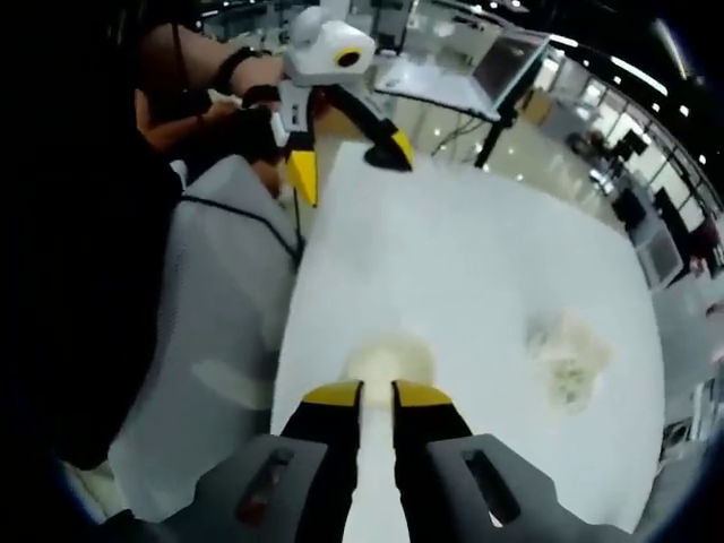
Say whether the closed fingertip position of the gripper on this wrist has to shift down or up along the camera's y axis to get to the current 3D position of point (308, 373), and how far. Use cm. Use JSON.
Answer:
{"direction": "down", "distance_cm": 5.7}

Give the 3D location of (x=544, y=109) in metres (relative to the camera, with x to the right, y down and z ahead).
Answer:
(3.116, -3.040, 2.733)

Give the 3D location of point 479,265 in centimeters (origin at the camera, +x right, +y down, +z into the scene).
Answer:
(16.8, -1.6, 36.0)

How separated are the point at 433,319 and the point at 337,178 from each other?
29.9 centimetres

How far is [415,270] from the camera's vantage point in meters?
0.338

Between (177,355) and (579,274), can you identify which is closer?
(177,355)

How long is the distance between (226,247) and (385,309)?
203mm

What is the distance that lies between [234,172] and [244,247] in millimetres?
85

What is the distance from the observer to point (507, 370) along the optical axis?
0.920ft

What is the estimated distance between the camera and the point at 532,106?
2.905m

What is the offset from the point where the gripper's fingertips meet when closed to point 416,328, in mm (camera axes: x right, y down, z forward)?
(43, 12, 168)

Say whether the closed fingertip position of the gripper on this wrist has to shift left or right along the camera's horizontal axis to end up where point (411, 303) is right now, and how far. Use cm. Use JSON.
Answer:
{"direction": "right", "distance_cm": 3.7}

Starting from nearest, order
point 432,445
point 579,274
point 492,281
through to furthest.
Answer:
1. point 432,445
2. point 492,281
3. point 579,274

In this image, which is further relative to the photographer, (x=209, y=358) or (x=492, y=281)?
(x=492, y=281)

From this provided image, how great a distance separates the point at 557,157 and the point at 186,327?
4.619 m

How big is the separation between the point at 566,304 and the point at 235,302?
1.756ft

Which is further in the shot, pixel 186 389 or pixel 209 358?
pixel 209 358

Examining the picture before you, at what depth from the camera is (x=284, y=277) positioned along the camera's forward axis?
0.307m

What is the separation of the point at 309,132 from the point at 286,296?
0.699ft

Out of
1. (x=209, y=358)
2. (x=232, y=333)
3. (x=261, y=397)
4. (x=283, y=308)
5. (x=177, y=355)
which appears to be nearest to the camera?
(x=177, y=355)

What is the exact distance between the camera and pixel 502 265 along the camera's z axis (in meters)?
0.369

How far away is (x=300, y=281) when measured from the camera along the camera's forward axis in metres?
0.305

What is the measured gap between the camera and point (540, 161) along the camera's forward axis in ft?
8.280

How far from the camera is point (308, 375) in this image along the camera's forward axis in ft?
0.817

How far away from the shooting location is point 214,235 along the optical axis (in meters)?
0.201

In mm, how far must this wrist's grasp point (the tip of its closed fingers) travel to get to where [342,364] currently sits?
149

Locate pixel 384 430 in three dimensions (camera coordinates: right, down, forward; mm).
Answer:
(11, 174, 229)
